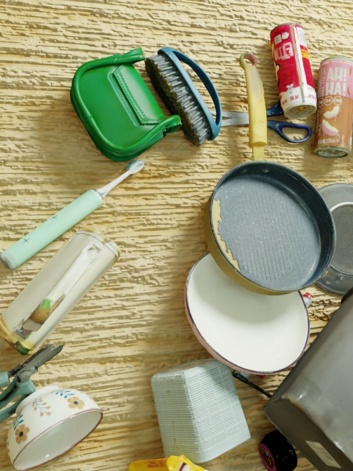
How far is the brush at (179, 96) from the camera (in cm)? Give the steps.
Edge pixels: (159, 49), (216, 136)
Actual size parallel to the image plane ~ 14.6 cm
Apparent size = sqrt((216 - 159)**2 + (136 - 49)**2) = 104 px
Focal length ~ 600 px
Depth = focal length * actual size / apparent size = 600 * 14.6 / 104 = 84.2 cm
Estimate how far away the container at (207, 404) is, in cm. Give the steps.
Edge pixels: (181, 364), (211, 460)
Actual size parallel to the image plane ~ 13.1 cm
Apparent size = sqrt((211 - 181)**2 + (460 - 364)**2) = 101 px
Depth = focal length * actual size / apparent size = 600 * 13.1 / 101 = 77.8 cm
